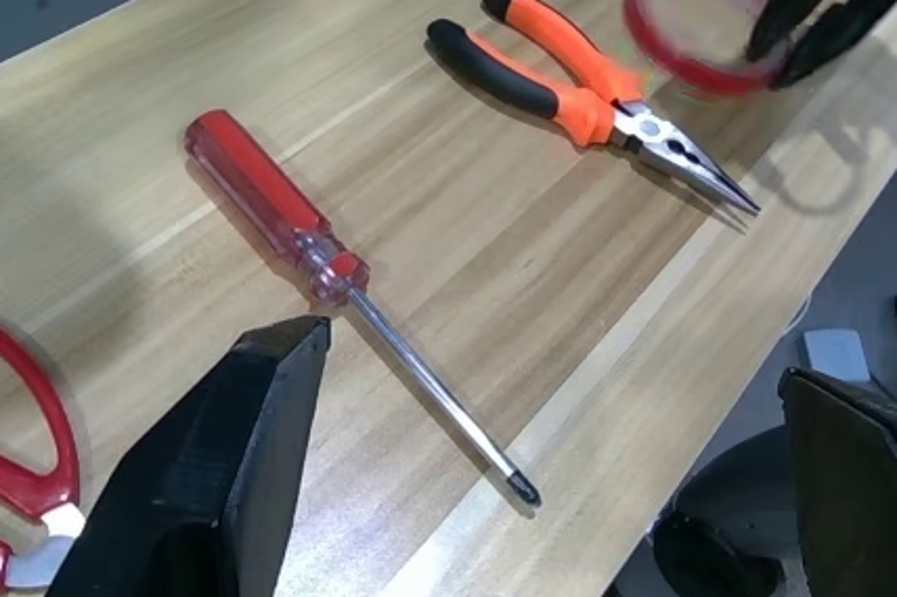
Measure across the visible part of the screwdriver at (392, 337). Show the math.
True size ≈ 18.3 cm
Edges: (197, 119), (540, 503)
Size in the image = √((540 - 197)² + (503 - 119)²) = 515 px
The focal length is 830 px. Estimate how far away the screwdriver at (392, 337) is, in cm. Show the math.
Distance from the camera = focal length · true size / size in the image = 830 · 18.3 / 515 = 29.5 cm
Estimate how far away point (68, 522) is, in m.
0.243
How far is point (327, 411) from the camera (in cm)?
27.7
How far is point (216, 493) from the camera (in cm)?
8.3
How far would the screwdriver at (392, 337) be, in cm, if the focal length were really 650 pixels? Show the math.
Distance from the camera = focal length · true size / size in the image = 650 · 18.3 / 515 = 23.1 cm
